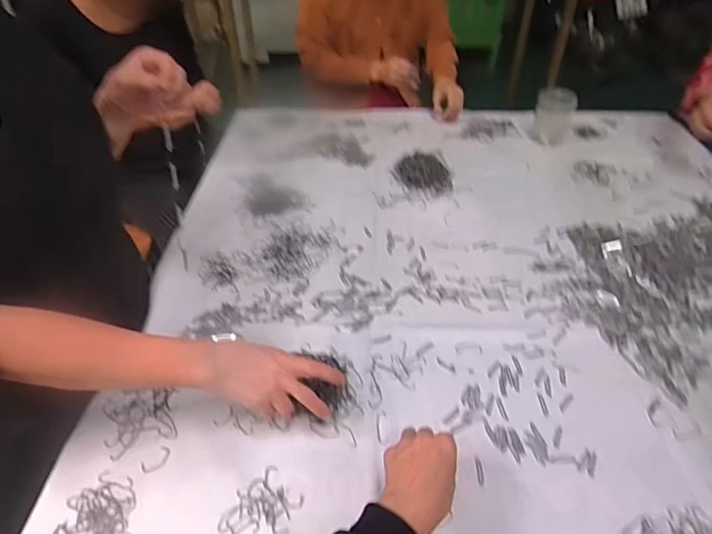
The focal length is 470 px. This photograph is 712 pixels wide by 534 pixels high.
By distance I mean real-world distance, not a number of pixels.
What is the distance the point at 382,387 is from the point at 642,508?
331mm

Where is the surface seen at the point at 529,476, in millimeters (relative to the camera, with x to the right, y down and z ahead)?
(208, 251, 557)

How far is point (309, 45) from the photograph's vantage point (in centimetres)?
139.9

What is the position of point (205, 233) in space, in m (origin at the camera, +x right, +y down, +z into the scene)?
(-0.292, -0.065, 0.905)

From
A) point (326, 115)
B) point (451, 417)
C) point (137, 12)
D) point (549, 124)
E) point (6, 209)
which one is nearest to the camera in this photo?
point (6, 209)

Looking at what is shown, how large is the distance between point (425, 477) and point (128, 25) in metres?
1.146

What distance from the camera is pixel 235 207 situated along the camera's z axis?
3.171 feet

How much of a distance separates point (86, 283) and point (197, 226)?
371 mm

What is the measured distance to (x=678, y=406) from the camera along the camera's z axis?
62.8 centimetres

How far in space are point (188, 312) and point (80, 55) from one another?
34.81 inches

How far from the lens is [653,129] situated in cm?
119.0

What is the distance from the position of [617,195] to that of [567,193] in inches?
4.42

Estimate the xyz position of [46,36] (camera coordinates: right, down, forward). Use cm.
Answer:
(-77.1, -57.4, 116.1)

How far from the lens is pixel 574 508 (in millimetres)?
531

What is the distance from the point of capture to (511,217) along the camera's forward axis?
95.4 centimetres

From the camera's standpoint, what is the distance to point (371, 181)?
1.051 metres

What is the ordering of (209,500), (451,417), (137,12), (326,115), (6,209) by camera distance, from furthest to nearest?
(326,115) > (137,12) > (451,417) > (209,500) > (6,209)

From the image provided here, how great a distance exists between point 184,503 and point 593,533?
456 millimetres

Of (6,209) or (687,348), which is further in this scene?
(687,348)

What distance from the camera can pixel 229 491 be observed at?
0.537 meters

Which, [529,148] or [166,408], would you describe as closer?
[166,408]

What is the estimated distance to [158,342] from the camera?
1.693 ft

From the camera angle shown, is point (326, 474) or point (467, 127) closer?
point (326, 474)
